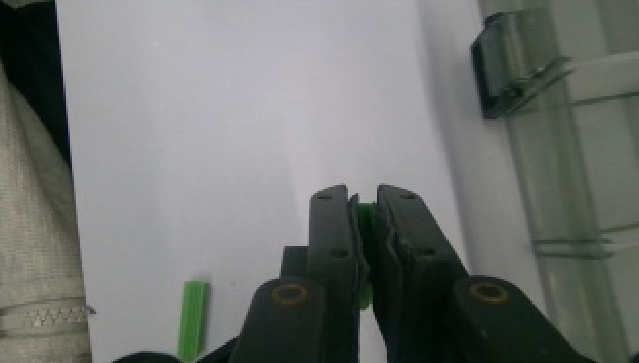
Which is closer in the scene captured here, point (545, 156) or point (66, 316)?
point (545, 156)

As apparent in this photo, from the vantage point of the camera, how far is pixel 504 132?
15.7 cm

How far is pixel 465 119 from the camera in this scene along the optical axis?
0.158 m

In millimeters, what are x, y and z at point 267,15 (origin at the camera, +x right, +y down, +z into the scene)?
(-19, -60, 162)

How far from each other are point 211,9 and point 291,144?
0.189ft

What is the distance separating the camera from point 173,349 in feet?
0.477

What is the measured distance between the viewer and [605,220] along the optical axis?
153 millimetres

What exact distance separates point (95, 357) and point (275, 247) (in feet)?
0.227

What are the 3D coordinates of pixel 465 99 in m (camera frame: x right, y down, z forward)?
(0.052, -0.029, 0.159)

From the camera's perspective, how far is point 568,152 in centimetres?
11.6

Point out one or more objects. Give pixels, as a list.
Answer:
- small green peg (365, 222)

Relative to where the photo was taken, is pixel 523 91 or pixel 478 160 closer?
pixel 523 91

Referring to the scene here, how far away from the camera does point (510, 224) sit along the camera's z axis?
0.501 ft

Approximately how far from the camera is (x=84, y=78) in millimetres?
158

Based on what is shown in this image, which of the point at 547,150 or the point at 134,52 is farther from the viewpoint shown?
the point at 134,52

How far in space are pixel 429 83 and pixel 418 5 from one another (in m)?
0.030

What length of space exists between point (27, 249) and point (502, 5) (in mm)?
188

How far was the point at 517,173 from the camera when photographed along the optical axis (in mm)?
155
